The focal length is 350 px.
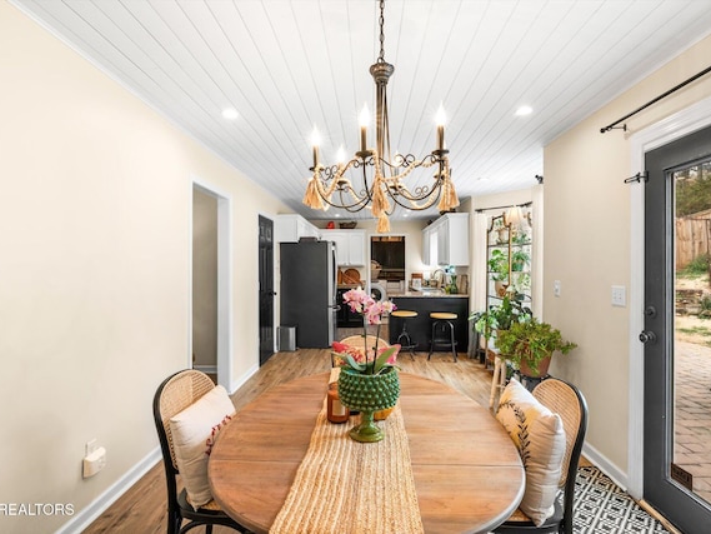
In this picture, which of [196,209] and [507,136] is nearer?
[507,136]

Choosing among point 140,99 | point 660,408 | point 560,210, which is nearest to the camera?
point 660,408

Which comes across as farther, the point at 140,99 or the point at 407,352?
the point at 407,352

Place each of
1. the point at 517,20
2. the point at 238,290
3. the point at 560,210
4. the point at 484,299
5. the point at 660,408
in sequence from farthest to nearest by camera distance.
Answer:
the point at 484,299
the point at 238,290
the point at 560,210
the point at 660,408
the point at 517,20

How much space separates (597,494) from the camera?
2.08m

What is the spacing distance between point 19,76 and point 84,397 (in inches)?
60.1

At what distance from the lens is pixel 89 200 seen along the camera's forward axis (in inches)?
75.0

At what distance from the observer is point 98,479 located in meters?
1.97

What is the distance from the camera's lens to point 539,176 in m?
3.78

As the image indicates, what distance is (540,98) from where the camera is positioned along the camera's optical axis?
2269 millimetres

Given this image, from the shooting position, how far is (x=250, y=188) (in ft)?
14.5

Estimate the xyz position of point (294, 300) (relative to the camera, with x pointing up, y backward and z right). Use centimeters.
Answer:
(-55, -577, -99)

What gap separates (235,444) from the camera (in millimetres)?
1250

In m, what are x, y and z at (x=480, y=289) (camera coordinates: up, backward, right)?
(-0.32, -5.07, 1.80)

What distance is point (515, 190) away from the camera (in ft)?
15.9

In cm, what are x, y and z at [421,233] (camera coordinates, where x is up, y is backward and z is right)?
(76, -790, 149)

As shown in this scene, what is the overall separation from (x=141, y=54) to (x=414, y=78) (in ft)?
4.77

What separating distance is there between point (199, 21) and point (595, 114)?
251 cm

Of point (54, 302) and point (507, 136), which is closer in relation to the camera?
point (54, 302)

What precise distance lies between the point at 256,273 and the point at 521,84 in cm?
358

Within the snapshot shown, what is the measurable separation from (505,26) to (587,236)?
161 cm

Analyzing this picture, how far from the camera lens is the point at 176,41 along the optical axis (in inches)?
68.1

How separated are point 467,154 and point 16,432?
3.67 metres
